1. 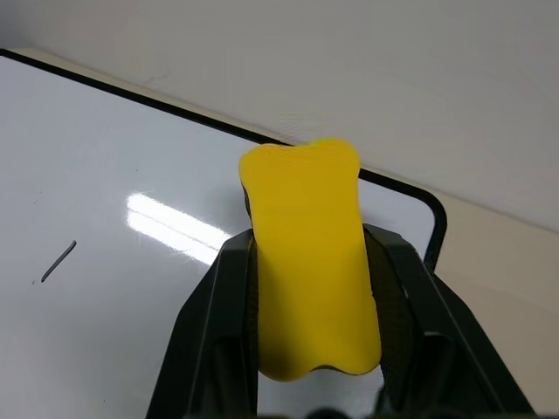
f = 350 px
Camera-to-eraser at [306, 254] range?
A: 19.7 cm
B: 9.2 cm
B: 9.2 cm
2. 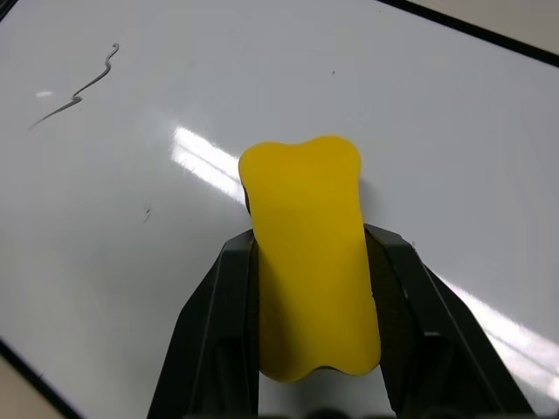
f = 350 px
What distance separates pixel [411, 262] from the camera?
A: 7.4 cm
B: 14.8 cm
A: 7.4 cm
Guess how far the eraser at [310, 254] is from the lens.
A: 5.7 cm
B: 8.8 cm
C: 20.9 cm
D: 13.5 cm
B: 8.8 cm
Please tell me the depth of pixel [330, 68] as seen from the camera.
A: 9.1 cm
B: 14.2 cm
B: 14.2 cm
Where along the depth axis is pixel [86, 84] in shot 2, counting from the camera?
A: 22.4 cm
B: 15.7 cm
B: 15.7 cm
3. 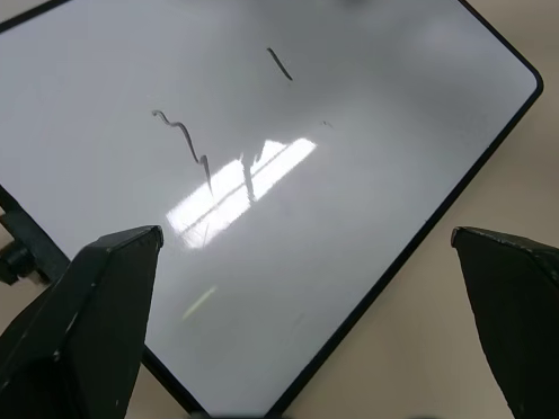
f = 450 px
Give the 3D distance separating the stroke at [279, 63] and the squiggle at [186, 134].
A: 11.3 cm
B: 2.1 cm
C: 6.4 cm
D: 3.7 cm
C: 6.4 cm
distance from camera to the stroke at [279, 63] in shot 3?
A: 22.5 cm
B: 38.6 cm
A: 22.5 cm
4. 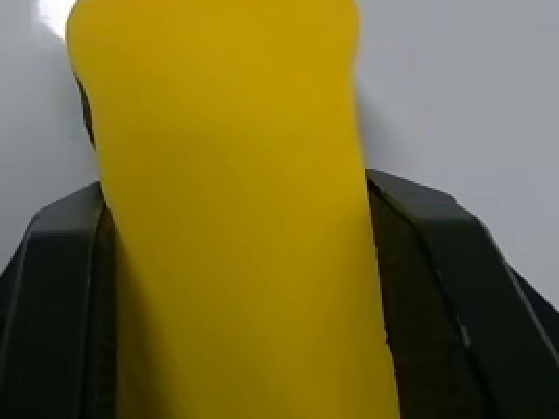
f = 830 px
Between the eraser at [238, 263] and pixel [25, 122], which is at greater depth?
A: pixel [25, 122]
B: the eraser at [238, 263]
A: pixel [25, 122]
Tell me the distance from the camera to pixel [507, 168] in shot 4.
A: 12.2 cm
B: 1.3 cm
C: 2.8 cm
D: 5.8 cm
A: 12.2 cm
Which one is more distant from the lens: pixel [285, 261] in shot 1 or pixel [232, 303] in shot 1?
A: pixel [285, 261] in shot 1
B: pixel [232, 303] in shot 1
A: pixel [285, 261] in shot 1
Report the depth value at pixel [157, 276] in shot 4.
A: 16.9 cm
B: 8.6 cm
B: 8.6 cm
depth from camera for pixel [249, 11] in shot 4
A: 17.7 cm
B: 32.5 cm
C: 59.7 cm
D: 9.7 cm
D: 9.7 cm
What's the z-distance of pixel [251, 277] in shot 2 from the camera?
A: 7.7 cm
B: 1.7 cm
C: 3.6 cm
A: 7.7 cm
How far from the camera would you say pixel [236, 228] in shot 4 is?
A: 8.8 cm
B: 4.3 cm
A: 8.8 cm
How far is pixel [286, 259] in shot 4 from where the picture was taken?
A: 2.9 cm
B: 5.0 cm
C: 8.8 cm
C: 8.8 cm
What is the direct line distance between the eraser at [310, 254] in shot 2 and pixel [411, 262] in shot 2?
2.5 cm.
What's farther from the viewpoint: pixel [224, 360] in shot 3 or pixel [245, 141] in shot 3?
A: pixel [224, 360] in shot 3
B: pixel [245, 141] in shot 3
B: pixel [245, 141] in shot 3
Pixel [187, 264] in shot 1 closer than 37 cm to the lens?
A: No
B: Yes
B: Yes
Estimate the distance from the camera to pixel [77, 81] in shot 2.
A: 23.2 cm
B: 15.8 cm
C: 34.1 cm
B: 15.8 cm
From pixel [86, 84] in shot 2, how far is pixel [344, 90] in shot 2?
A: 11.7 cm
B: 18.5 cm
A: 11.7 cm
